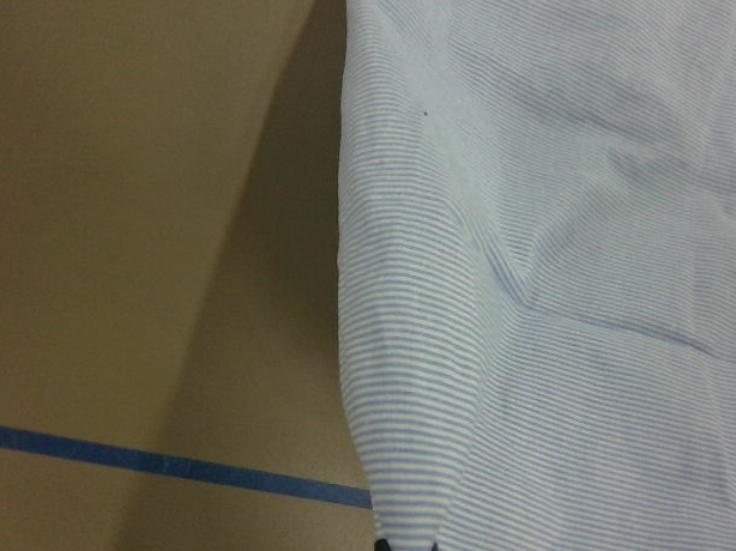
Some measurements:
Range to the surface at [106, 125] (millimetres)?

about 262 millimetres

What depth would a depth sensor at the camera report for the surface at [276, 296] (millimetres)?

about 285 millimetres

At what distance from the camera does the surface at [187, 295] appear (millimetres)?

about 276 millimetres

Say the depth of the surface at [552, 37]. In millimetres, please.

about 283 millimetres

